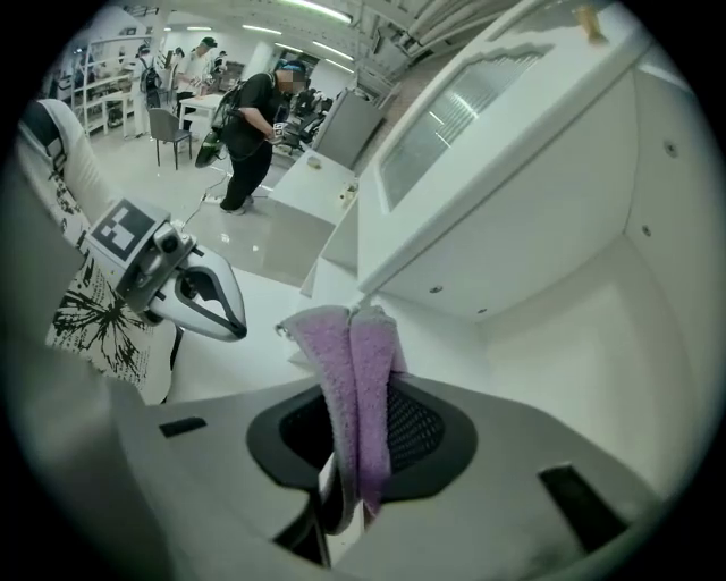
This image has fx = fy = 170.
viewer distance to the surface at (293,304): 64cm
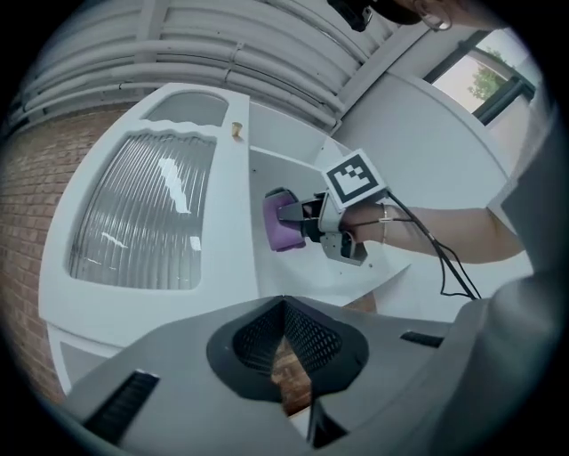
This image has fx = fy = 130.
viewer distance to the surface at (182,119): 20cm
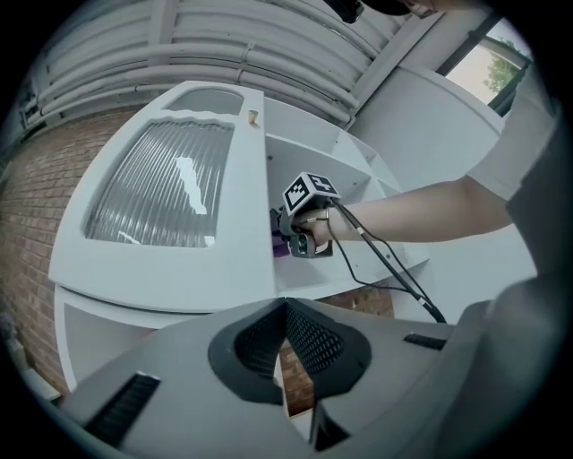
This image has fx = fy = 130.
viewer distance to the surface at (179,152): 16cm
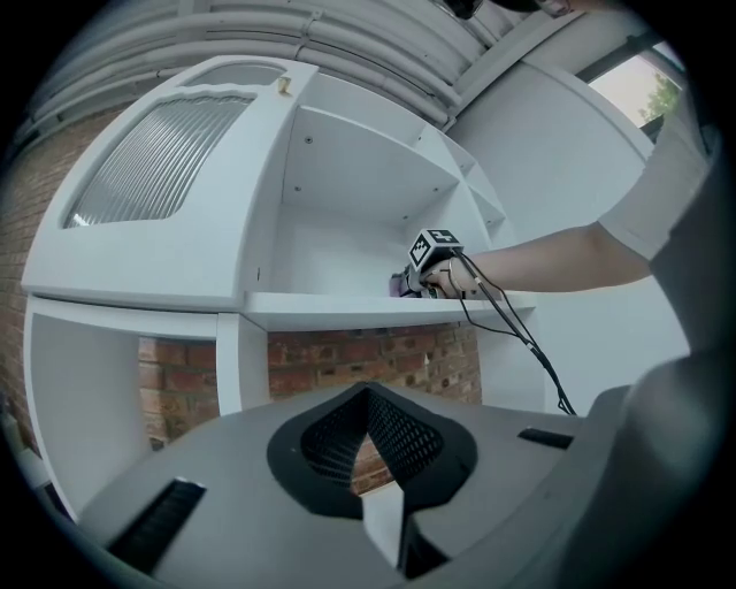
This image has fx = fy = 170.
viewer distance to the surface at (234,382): 9cm
